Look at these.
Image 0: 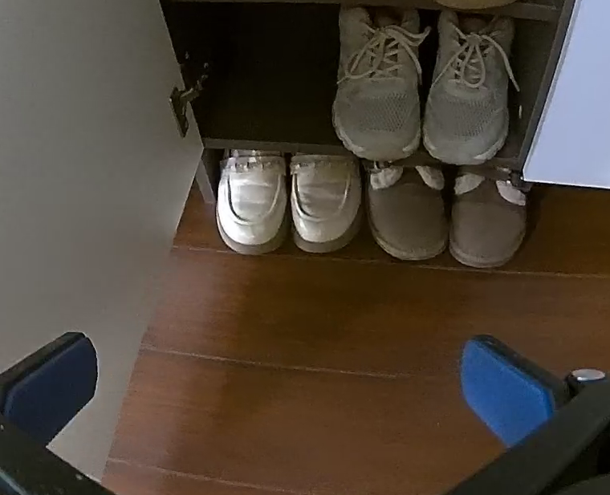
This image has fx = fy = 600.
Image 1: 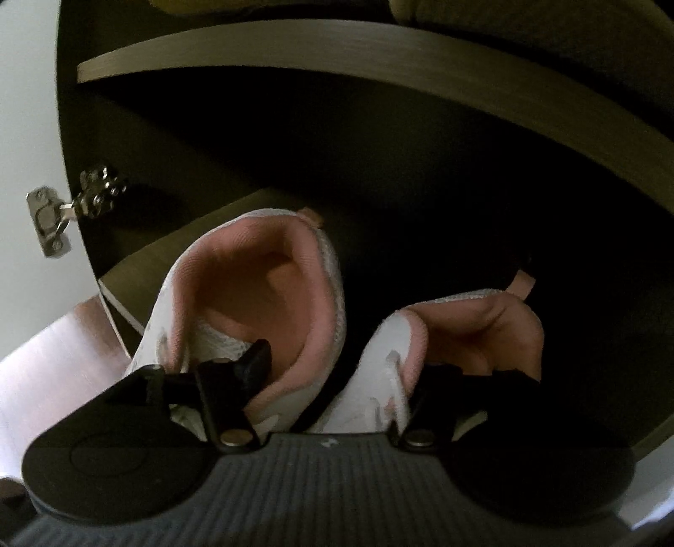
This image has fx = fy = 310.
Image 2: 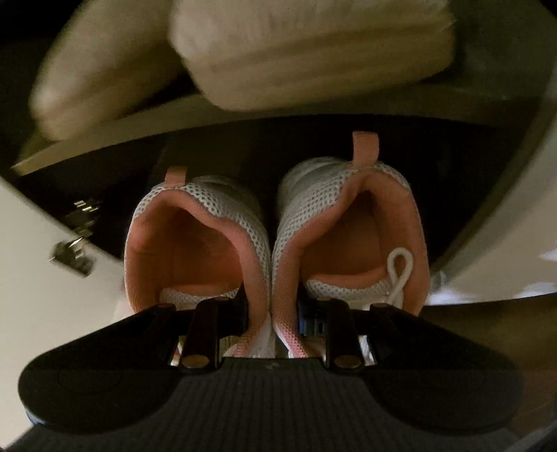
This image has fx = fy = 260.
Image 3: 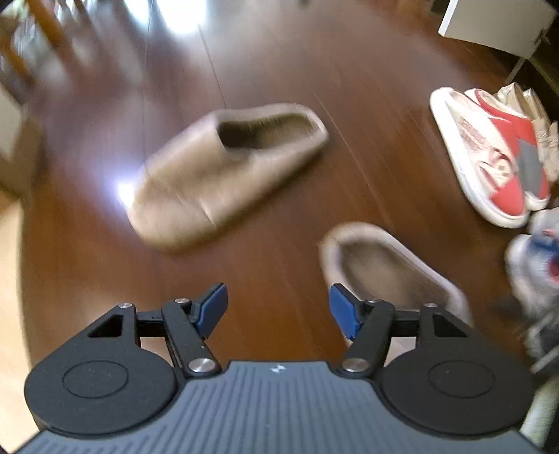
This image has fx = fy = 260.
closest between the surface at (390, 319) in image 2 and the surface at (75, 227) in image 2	The surface at (390, 319) in image 2.
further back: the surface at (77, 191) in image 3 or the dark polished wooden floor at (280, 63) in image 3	The dark polished wooden floor at (280, 63) in image 3.
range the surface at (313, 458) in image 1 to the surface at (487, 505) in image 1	3.3 cm.
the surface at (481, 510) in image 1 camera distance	3.4 cm.
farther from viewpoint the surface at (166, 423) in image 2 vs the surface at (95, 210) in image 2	The surface at (95, 210) in image 2.
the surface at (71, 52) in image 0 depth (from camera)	38.4 cm.
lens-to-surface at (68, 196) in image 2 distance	25.6 cm.
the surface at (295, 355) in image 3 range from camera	24.7 cm.
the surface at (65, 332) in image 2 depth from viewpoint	23.6 cm.
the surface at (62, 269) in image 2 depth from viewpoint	24.5 cm.
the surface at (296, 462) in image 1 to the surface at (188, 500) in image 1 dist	2.1 cm.
